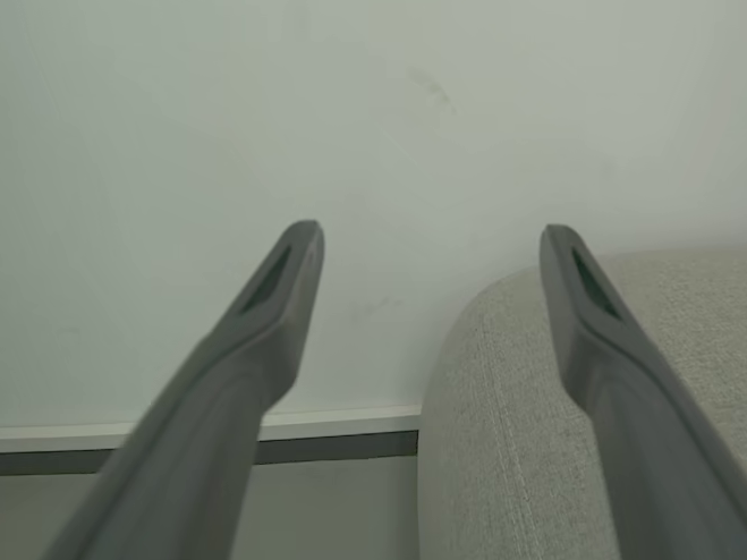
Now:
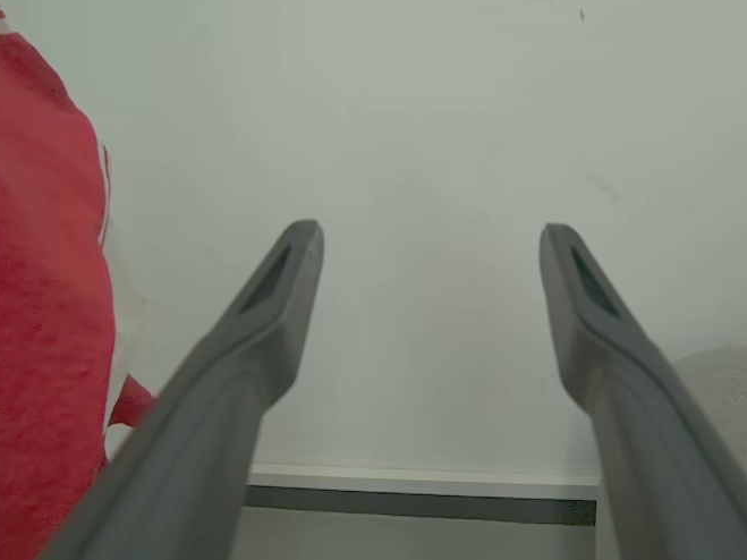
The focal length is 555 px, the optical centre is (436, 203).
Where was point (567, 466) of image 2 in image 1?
[400, 395]
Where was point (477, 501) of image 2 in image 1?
[304, 442]
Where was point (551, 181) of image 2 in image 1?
[369, 76]
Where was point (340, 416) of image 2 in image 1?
[132, 364]
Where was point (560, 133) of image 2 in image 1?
[377, 15]
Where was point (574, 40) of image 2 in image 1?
out of view
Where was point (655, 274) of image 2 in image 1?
[488, 186]
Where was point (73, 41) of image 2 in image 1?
out of view
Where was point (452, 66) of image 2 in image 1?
out of view
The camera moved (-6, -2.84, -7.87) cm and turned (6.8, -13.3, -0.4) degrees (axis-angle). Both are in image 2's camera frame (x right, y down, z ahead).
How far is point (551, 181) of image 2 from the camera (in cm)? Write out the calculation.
In image 1: (369, 76)
Lens distortion: small
Without the rotation = (369, 76) rotated by (-6.8, 13.3, 0.4) degrees = (499, 144)
Disparity in x = 499 − 551 = -52 px
Pixels from centre = 499 − 436 = 63 px
Depth = (focal length × move right − pixels from centre × move ahead) ÷ disparity = (555 × (-6) − 63 × (-7.87)) ÷ (-52) = (-3330 − (-495.81)) ÷ (-52) = -2834.19 ÷ (-52) = 54.5 cm
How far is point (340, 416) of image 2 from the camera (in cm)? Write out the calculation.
In image 1: (132, 364)
Lens distortion: small
Without the rotation = (132, 364) rotated by (-6.8, 13.3, 0.4) degrees = (273, 418)
Disparity in x = 273 − 340 = -67 px
Pixels from centre = 273 − 436 = -163 px
Depth = (focal length × move right − pixels from centre × move ahead) ÷ disparity = (555 × (-6) − (-163) × (-7.87)) ÷ (-67) = (-3330 − 1282.81) ÷ (-67) = -4612.81 ÷ (-67) = 68.8 cm
